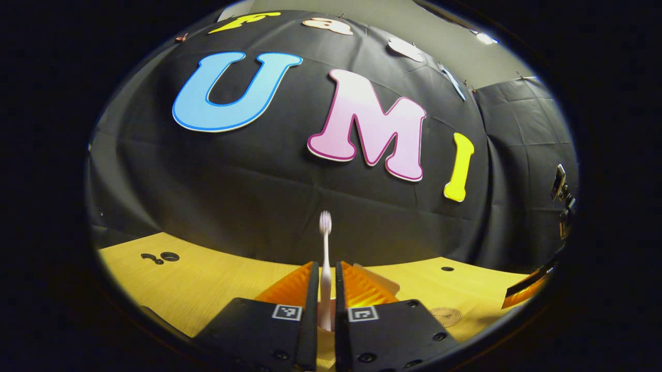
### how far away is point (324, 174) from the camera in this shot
Approx. 37.6 centimeters

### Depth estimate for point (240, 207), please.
Approx. 34.1 centimeters

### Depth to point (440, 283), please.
Approx. 29.2 centimeters

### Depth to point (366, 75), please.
Approx. 37.6 centimeters

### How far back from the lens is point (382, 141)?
Approx. 40.7 centimeters

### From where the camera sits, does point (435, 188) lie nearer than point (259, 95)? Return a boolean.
False

